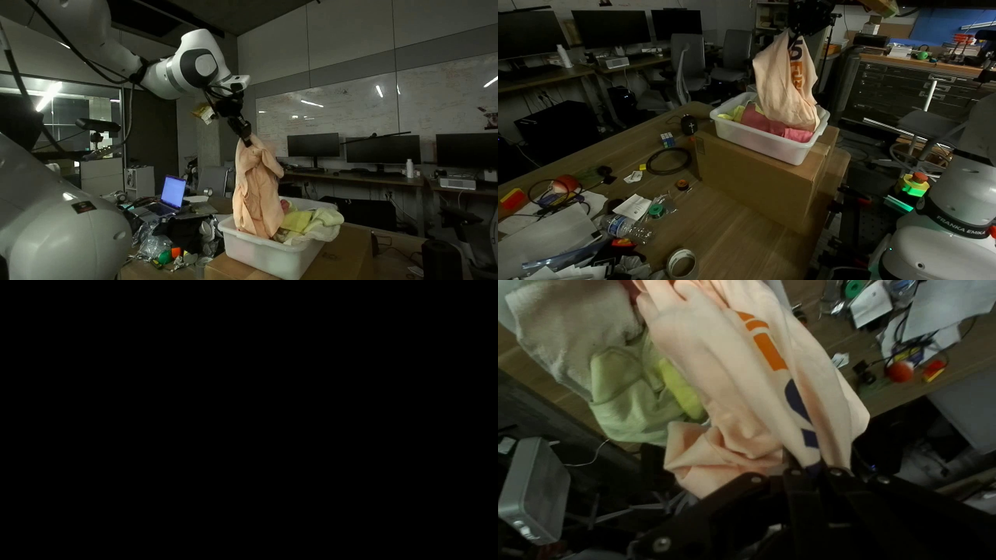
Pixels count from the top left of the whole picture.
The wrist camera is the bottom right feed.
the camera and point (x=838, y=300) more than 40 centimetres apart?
Yes

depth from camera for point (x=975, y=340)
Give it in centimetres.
~102.0 centimetres

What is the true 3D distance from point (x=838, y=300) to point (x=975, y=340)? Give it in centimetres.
~63.2 centimetres

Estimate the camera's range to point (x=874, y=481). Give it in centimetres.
~12.1 centimetres

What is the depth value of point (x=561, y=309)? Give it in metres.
~0.319 metres

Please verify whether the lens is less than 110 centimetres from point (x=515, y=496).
No

